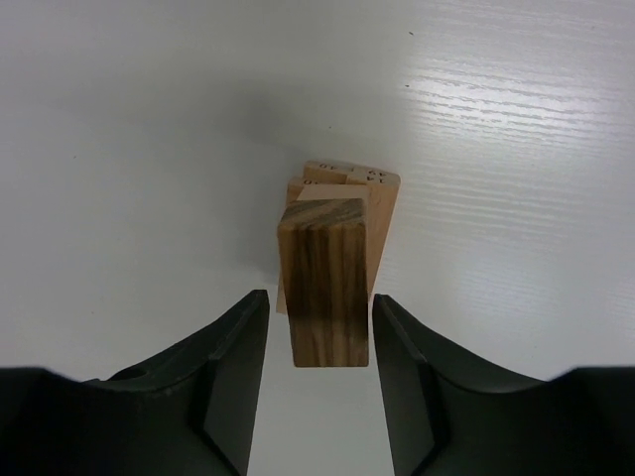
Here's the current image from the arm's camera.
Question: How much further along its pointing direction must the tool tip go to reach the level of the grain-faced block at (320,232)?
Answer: about 0.005 meters

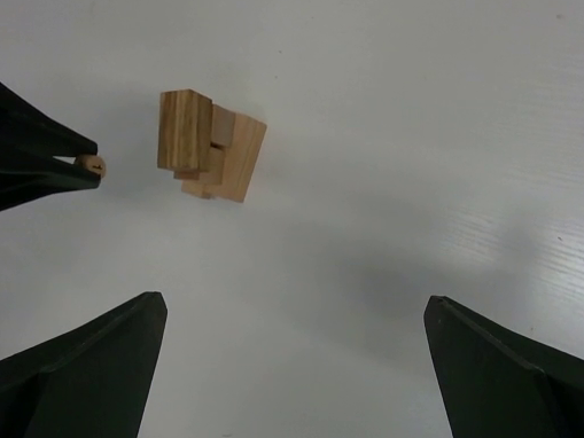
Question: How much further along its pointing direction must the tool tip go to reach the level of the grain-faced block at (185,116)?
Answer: about 0.216 meters

